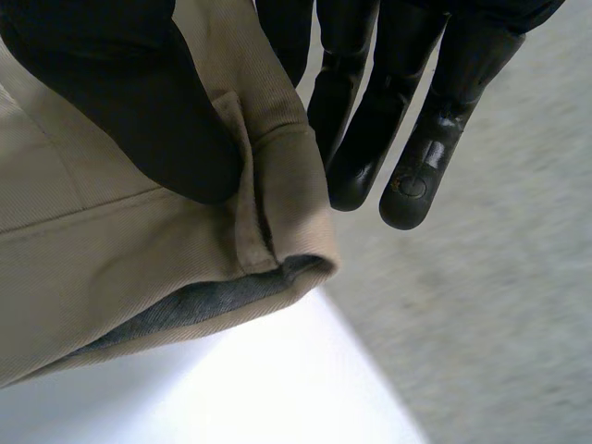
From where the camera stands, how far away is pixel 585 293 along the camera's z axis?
49.8 centimetres

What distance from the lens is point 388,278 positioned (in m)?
0.579

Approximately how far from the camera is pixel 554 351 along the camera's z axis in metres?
0.518

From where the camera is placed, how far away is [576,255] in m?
0.495

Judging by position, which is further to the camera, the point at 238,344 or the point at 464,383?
the point at 464,383

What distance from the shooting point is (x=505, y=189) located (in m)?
0.512

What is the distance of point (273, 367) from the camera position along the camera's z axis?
1.237 feet

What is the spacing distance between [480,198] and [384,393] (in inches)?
13.23

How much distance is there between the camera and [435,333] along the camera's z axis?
0.568m

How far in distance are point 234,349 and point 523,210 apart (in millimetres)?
433

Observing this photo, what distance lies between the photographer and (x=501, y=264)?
526 mm

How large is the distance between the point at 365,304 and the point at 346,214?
15.2 cm

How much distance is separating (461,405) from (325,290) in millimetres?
277

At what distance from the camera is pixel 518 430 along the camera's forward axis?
547 millimetres

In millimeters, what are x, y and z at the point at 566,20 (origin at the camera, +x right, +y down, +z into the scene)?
(353, -256, 466)

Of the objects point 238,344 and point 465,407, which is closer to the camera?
point 238,344

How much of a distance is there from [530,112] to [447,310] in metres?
0.306

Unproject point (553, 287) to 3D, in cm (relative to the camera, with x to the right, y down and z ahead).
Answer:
(36.8, 9.6, 50.9)

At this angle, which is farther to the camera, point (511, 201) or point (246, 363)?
point (511, 201)

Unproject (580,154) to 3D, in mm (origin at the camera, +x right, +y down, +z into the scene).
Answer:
(382, -86, 479)

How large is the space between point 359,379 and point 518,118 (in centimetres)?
43.0
